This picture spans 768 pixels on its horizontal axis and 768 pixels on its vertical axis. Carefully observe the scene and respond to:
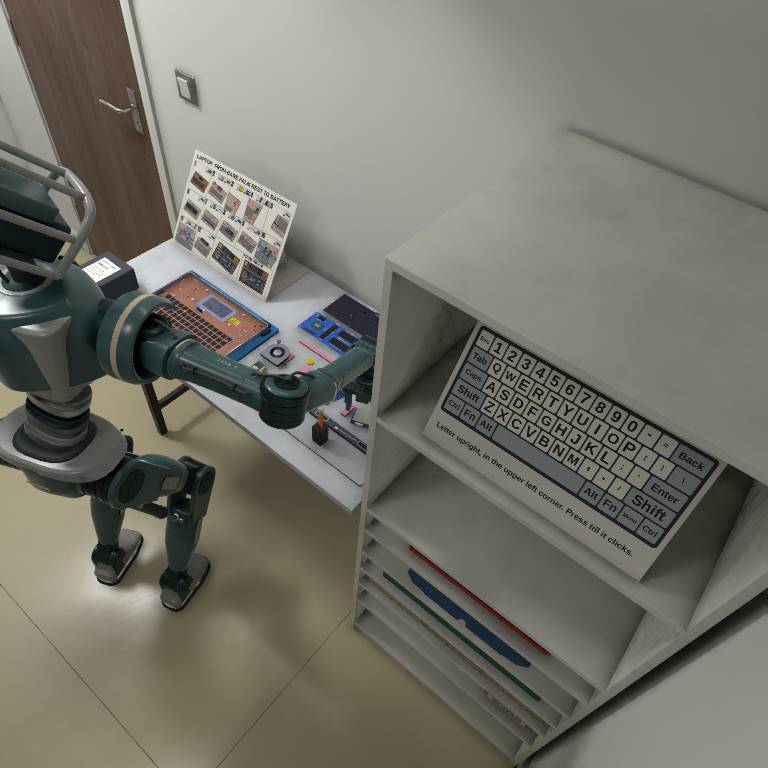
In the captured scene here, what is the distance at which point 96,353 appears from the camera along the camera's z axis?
3.915 ft

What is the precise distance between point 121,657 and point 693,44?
2.12 metres

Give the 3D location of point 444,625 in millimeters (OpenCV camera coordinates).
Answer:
(153, 609, 1531)

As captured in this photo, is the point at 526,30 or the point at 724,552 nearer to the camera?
the point at 724,552

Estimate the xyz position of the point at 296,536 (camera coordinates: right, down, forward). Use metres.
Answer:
(-0.316, 0.551, 2.196)

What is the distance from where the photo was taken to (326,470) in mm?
1453

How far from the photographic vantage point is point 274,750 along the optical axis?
1.76 meters

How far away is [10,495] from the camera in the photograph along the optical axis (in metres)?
2.21

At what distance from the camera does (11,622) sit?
1933 millimetres

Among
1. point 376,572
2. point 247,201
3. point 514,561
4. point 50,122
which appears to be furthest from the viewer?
point 50,122

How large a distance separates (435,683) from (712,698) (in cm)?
120.7

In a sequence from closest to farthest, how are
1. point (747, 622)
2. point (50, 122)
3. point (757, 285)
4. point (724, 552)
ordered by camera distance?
point (747, 622)
point (757, 285)
point (724, 552)
point (50, 122)

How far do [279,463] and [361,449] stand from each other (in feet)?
3.25

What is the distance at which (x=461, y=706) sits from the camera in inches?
70.88

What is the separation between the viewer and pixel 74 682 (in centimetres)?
183.6

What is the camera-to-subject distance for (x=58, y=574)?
2043 millimetres

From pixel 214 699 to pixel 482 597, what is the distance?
41.30 inches

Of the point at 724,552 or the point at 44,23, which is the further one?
the point at 44,23

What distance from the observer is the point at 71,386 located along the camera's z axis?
1216mm

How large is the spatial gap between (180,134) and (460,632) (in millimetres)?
1736

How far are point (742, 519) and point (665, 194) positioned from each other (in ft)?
1.81

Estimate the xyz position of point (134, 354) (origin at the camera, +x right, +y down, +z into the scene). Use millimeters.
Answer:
(-479, -57, 1165)

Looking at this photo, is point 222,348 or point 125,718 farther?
point 125,718
